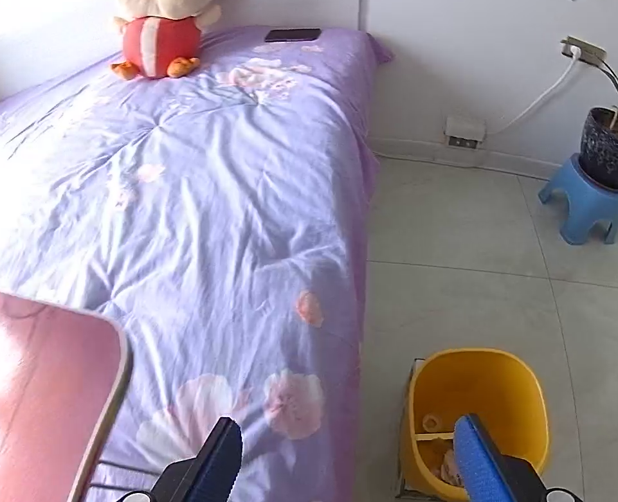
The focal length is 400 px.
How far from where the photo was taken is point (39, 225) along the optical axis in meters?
0.690

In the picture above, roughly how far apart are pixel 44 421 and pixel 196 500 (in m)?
0.127

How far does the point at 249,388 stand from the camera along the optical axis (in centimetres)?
40.7

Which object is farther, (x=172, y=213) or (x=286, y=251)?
(x=172, y=213)

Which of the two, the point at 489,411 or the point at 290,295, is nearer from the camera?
the point at 290,295

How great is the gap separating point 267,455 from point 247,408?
0.055m

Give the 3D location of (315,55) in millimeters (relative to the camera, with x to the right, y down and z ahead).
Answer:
(5, -521, 957)

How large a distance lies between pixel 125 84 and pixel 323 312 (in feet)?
3.370

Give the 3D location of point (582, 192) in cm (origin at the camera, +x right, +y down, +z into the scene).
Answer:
(88.0, -23.3, 106.7)

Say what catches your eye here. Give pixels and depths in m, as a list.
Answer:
- purple floral bed (197, 207): 0.619 m
- blue stool (582, 207): 1.083 m
- potted plant (617, 150): 0.895 m
- dark phone (293, 35): 1.075 m
- yellow trash bin (505, 388): 0.560 m

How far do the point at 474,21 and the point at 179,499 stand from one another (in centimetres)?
134.4

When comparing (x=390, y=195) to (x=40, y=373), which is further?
(x=390, y=195)

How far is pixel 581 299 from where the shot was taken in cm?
100.7

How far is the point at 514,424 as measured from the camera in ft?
1.786

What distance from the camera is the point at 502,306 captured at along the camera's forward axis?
1.011 m

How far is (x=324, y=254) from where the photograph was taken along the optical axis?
54.8 centimetres

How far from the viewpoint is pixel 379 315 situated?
1.017m

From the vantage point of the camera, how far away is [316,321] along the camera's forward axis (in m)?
0.467
